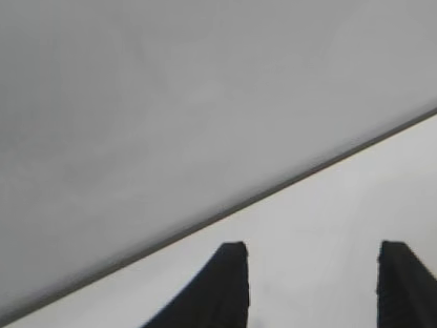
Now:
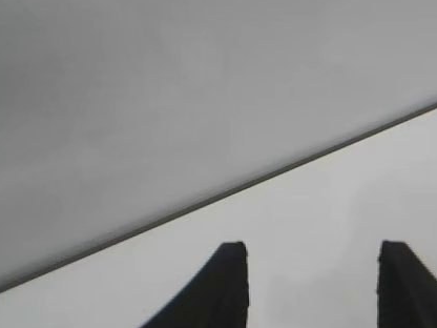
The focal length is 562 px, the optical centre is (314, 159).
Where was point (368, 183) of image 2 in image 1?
[380, 191]
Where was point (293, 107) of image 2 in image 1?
[297, 114]
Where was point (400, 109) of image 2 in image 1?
[409, 111]
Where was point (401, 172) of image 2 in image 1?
[415, 178]
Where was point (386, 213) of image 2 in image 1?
[402, 222]
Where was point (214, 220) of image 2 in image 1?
[219, 239]
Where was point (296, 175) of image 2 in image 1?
[304, 186]
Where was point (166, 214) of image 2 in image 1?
[167, 236]
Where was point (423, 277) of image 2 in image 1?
on the gripper
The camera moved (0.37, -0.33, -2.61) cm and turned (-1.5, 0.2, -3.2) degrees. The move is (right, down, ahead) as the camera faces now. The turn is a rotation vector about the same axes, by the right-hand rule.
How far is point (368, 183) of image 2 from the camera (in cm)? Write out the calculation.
Match in image 1: (380, 191)
Lens distortion: small
Without the rotation = (380, 191) rotated by (1.5, -0.2, 3.2) degrees = (376, 180)
Parallax in x = 376 - 368 = 8 px, too small to triangulate
Depth by eye ≈ 42.0 cm
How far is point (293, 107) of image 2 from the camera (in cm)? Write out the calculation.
Match in image 1: (297, 114)
Lens distortion: small
Without the rotation = (297, 114) rotated by (1.5, -0.2, 3.2) degrees = (298, 98)
Parallax in y = 98 - 107 = -9 px, too small to triangulate
Depth by eye ≈ 38.0 cm
